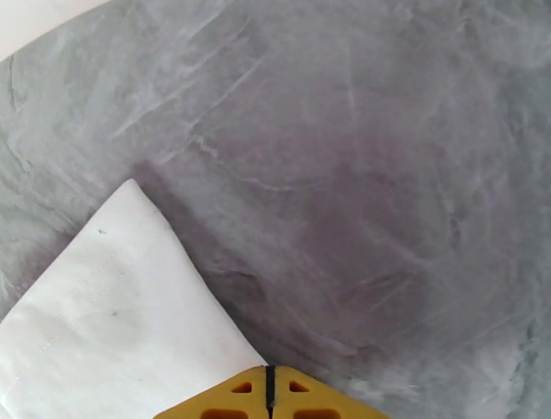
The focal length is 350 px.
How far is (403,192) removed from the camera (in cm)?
10.1

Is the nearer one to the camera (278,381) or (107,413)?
(278,381)

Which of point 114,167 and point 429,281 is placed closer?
point 429,281

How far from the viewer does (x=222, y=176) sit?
11.1 centimetres

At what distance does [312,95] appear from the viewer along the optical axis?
107 millimetres

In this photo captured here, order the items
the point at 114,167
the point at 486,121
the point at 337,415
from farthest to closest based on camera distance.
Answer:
1. the point at 114,167
2. the point at 486,121
3. the point at 337,415

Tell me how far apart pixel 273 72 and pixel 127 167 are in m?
0.061

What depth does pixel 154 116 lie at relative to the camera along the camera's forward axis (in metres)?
0.116

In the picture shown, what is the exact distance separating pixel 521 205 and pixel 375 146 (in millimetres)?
54

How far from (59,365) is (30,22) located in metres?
0.166

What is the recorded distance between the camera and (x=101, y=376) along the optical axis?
4.52 inches

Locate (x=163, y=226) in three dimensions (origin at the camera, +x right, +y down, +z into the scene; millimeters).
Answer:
(-37, 6, 113)

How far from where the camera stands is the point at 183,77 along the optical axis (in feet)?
0.377

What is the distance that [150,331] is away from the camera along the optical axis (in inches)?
4.40

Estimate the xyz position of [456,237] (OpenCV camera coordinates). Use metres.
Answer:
(0.056, 0.009, 0.097)

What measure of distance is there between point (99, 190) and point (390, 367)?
0.119m

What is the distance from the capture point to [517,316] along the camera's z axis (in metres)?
0.091

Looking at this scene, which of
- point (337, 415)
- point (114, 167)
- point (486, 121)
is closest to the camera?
point (337, 415)

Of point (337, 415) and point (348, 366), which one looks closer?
point (337, 415)

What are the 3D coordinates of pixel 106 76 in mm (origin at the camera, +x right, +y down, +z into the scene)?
(-68, -54, 122)

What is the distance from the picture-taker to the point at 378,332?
0.329ft

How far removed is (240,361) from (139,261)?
1.87 inches

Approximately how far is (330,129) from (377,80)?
2.3cm
